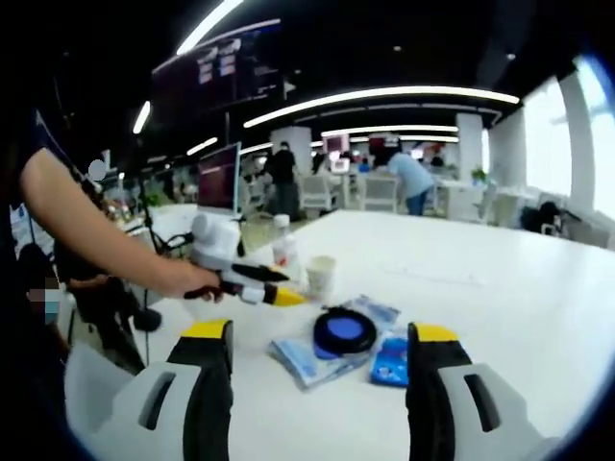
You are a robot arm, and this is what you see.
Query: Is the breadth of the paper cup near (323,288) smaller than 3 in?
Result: yes
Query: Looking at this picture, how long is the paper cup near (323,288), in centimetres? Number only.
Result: 10.3
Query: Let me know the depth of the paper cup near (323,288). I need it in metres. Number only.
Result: 0.424
